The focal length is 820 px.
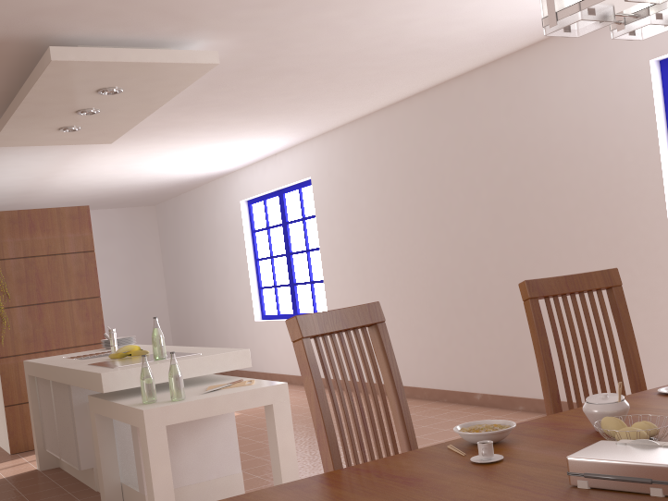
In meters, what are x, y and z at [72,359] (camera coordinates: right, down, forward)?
(-1.74, 0.72, 5.36)

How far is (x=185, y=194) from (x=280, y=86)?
564 centimetres

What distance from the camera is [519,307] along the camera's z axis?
588cm

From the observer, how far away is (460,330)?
6460mm

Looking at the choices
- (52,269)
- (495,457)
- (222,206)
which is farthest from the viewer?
(222,206)

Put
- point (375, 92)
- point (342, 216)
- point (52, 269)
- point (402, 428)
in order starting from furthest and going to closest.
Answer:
point (342, 216)
point (52, 269)
point (375, 92)
point (402, 428)

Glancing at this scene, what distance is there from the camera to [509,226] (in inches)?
233

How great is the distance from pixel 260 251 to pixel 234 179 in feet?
2.99

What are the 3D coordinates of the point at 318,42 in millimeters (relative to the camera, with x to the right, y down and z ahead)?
(-91, -1210, 4834)

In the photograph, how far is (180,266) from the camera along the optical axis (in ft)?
38.1

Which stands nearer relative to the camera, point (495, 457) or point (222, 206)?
point (495, 457)

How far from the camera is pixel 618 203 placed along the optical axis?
5.09 metres

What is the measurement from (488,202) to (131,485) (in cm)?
326

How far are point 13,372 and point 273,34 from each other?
3.77m

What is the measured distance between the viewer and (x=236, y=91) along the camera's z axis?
5757 mm

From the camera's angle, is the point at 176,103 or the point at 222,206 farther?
the point at 222,206

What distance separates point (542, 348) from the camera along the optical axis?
2.36m

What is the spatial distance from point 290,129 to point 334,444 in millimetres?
5853

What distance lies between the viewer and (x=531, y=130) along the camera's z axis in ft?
18.5

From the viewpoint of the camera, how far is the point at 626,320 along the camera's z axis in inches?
97.8

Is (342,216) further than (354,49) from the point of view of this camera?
Yes

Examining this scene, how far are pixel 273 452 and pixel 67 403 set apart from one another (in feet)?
5.42

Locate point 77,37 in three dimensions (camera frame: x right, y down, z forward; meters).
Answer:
(-1.30, -1.08, 4.17)
